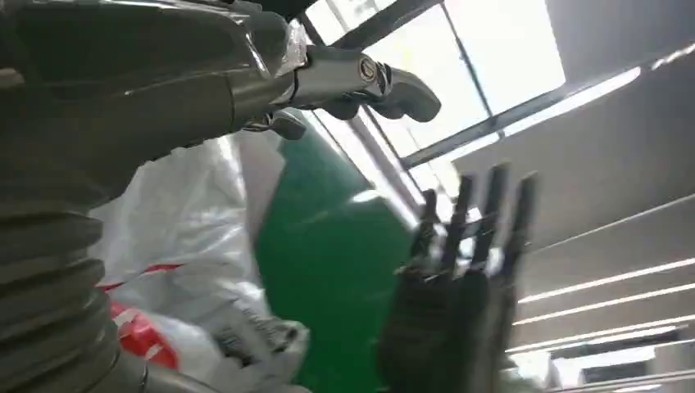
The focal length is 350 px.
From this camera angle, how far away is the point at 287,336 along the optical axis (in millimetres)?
324
